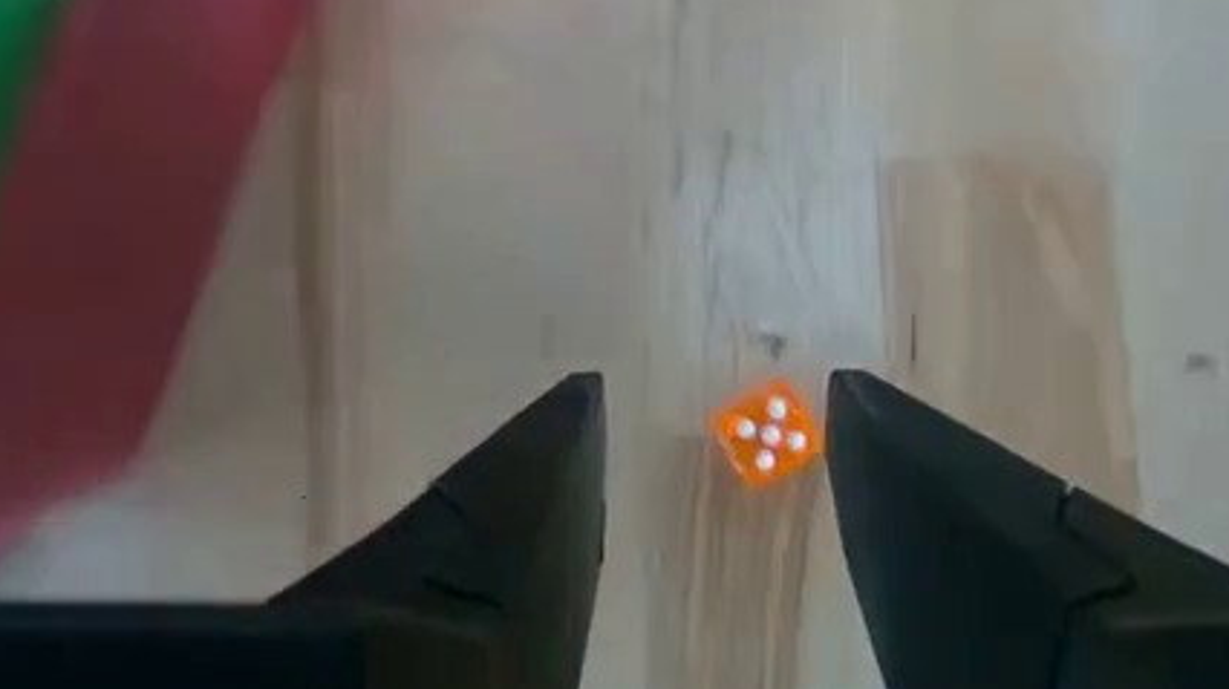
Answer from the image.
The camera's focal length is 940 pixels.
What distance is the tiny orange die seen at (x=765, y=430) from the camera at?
Approximately 15.9 cm

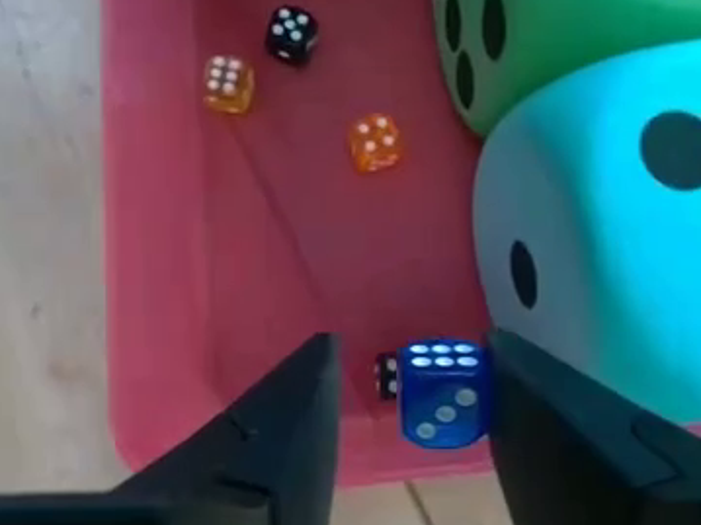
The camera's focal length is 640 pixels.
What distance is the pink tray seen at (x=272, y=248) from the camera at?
Approximately 20.1 cm

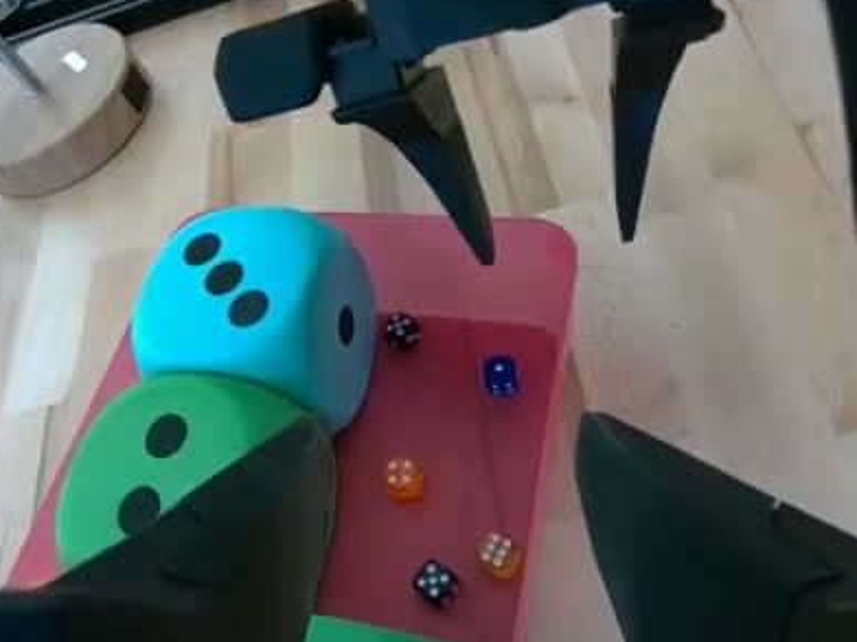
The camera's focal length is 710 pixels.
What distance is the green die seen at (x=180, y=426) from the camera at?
Approximately 25.4 cm

